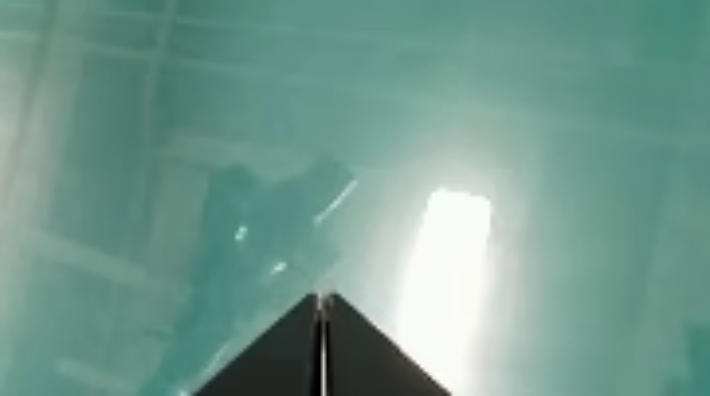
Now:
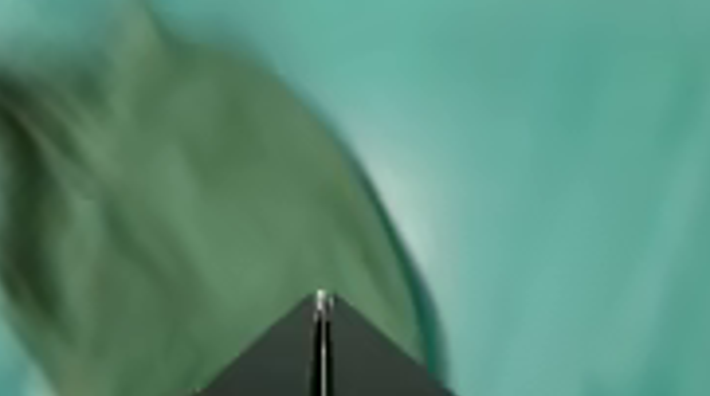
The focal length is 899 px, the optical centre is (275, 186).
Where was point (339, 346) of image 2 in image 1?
on the gripper
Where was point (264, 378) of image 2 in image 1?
on the gripper
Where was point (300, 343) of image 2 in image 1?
on the gripper
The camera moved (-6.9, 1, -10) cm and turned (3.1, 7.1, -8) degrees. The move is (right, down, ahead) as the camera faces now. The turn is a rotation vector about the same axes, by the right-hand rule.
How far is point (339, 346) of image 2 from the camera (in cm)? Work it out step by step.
Same point in image 1: it moves with the camera, so can't triangulate
Depth by eye ~ 14.4 cm
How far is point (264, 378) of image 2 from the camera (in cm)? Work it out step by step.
Same point in image 1: it moves with the camera, so can't triangulate
Depth by eye ~ 12.9 cm
